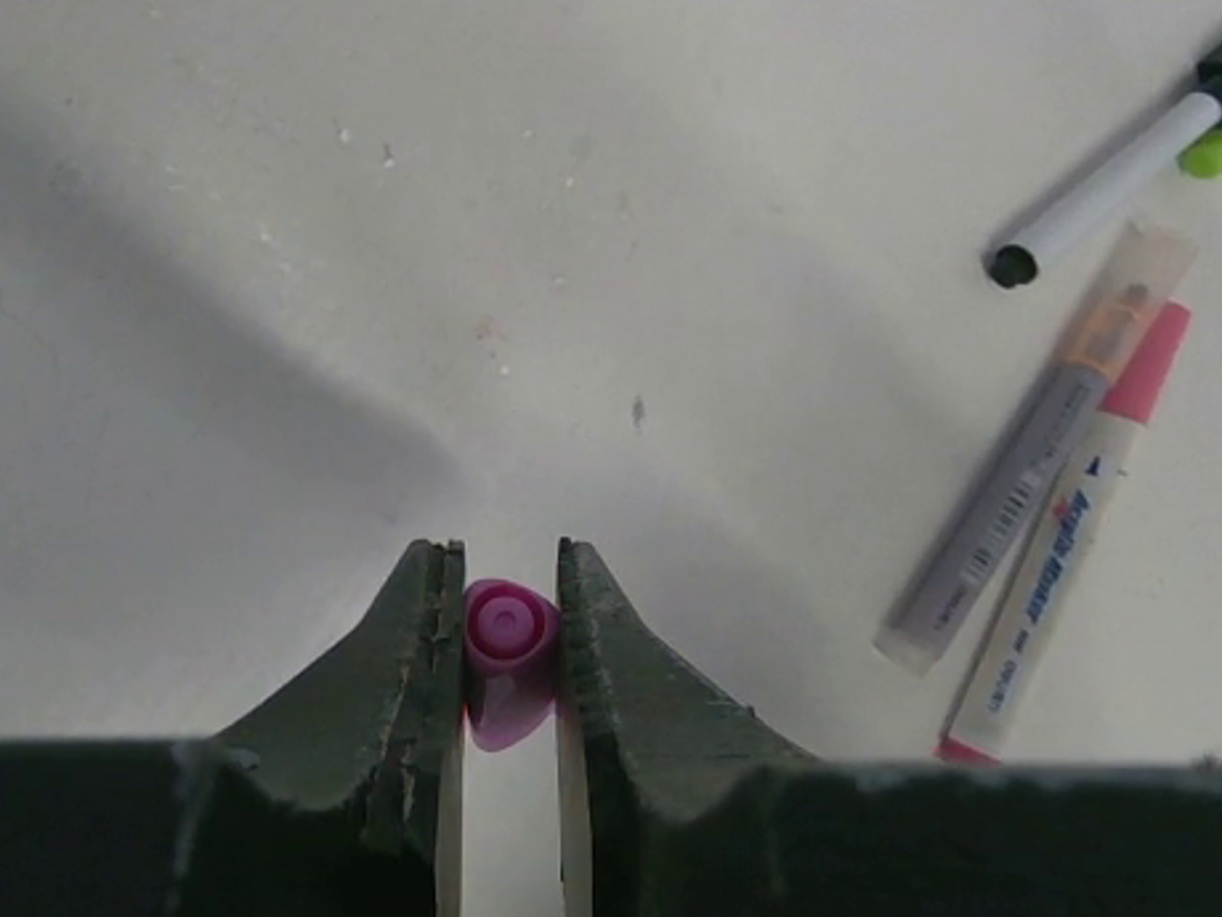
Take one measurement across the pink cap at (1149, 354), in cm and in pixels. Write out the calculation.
Real size ≈ 2.9 cm
Opposite edges: (1124, 416), (1170, 303)
Size in pixels = sqrt((1170 - 1124)^2 + (416 - 303)^2) = 122 px
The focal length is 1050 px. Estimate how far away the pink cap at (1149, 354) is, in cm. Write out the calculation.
Depth = focal length * real size / size in pixels = 1050 * 2.9 / 122 = 25.0 cm
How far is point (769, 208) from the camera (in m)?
0.198
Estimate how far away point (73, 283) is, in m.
0.147
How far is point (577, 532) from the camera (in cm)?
19.1
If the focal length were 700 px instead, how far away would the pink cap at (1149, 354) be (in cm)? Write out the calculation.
Depth = focal length * real size / size in pixels = 700 * 2.9 / 122 = 16.6 cm
